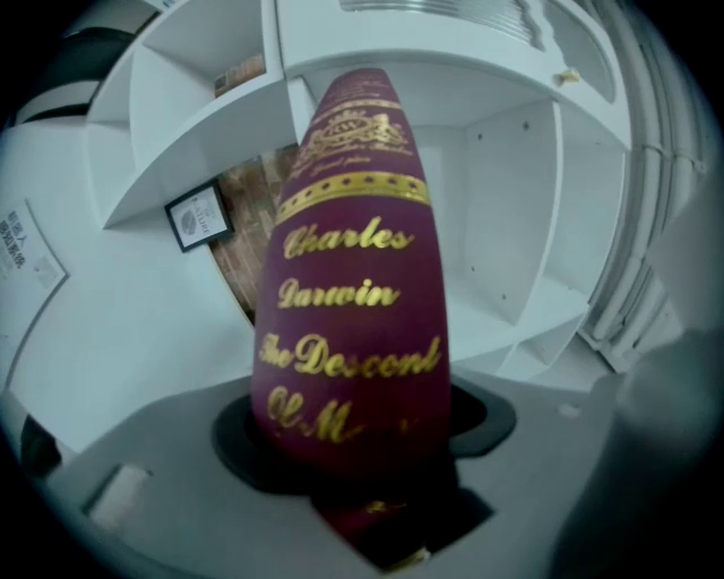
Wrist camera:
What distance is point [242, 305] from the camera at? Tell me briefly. Seen from the camera, point [242, 305] lies at a depth of 606 mm.
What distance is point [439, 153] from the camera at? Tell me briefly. Seen from the camera, point [439, 153] lies at a depth of 319 mm.
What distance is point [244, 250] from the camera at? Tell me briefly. Seen from the camera, point [244, 250] lies at a depth of 490 mm.
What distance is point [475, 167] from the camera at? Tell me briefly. Seen from the camera, point [475, 167] lies at a depth of 302 mm.
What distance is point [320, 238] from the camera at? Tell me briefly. Seen from the camera, point [320, 238] lies at a depth of 63 mm.
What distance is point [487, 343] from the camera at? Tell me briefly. Seen from the camera, point [487, 343] lies at a depth of 275 mm.
